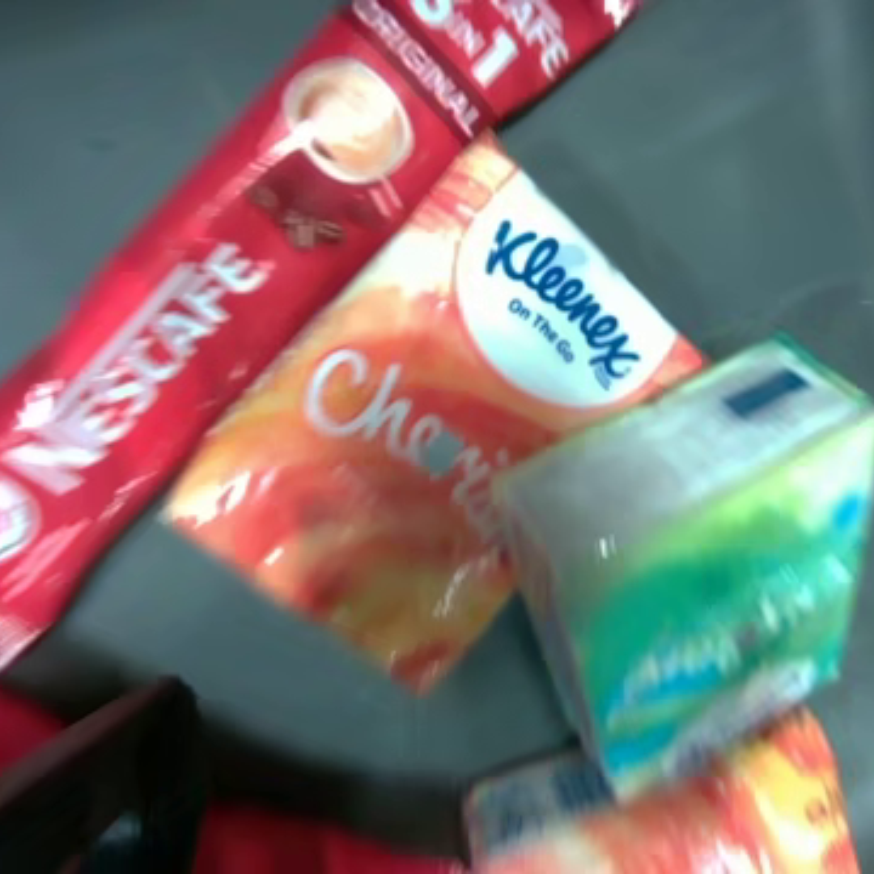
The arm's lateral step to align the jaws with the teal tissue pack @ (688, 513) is 2.0 cm to the right.
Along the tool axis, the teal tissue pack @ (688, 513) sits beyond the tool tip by 2.0 cm.
